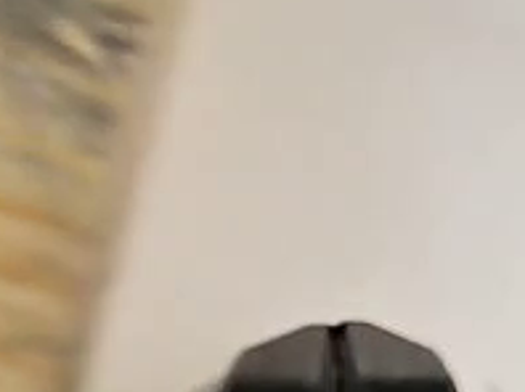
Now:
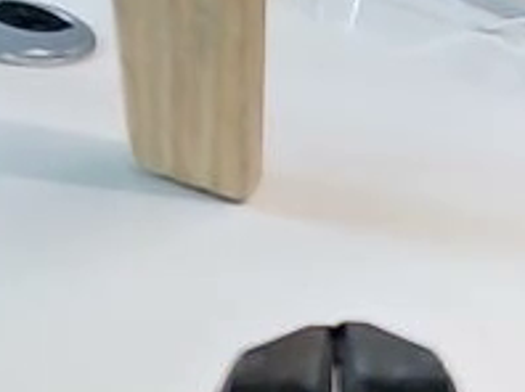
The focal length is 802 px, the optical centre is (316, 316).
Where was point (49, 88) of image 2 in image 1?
out of view
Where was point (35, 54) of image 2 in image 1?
out of view
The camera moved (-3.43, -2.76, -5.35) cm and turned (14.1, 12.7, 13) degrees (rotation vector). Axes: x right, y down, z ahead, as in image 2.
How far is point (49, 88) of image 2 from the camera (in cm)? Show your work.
Match in image 1: out of view, so can't triangulate
Depth ≈ 25.9 cm
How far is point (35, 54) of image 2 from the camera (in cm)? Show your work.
Match in image 1: out of view, so can't triangulate
Depth ≈ 27.0 cm
